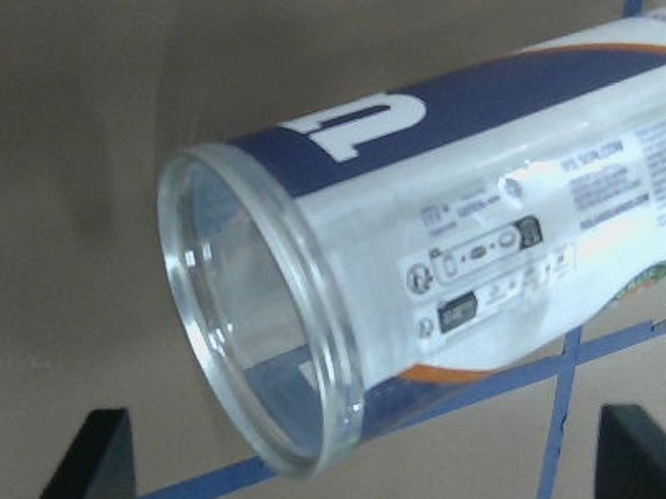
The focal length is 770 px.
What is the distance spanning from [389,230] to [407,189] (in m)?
0.011

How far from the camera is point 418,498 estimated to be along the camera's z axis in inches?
11.57

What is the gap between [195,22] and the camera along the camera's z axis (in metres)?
0.187

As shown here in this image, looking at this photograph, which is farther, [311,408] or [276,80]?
[276,80]

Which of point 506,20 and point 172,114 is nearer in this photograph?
point 172,114

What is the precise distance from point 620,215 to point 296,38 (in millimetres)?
93

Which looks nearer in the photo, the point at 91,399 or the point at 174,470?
the point at 91,399

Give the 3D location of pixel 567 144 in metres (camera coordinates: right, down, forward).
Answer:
(0.053, -0.024, 0.176)

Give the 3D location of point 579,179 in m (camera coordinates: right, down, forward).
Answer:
(0.055, -0.016, 0.175)

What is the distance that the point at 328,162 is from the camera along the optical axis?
0.515 feet

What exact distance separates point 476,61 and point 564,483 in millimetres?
203

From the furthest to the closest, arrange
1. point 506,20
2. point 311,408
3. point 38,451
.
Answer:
point 506,20
point 38,451
point 311,408

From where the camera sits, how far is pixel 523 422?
0.315 meters

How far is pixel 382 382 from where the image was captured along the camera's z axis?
15.3 cm

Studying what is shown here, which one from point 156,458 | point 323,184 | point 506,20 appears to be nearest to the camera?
point 323,184

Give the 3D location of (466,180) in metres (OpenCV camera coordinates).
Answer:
(0.028, -0.014, 0.162)

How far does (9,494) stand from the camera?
19.9 centimetres

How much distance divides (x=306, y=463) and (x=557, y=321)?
67mm

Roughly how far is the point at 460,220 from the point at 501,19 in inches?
4.24

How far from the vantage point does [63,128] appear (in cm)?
17.7

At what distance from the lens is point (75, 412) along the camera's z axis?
202 millimetres

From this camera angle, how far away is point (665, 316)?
0.349 meters
